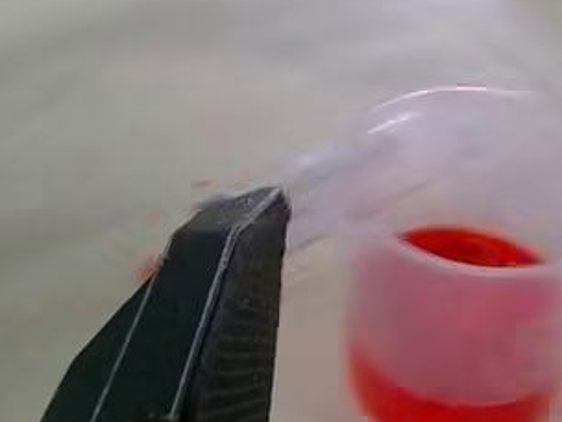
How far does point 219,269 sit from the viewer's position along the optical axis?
7.4 cm

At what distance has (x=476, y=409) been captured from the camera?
250 mm

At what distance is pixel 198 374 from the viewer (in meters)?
0.07

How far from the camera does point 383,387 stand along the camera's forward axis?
255mm

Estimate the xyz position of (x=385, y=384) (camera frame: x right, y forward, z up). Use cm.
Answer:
(3.6, 25.4, -6.0)

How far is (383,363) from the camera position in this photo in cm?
24.7

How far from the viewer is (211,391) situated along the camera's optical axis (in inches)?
2.65

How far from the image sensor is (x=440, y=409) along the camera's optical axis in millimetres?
250

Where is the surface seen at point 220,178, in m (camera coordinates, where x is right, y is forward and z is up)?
(-0.029, 0.380, 0.017)

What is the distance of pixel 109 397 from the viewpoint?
64mm

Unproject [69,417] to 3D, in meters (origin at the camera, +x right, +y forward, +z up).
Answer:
(-0.017, 0.063, -0.017)

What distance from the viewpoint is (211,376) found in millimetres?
67
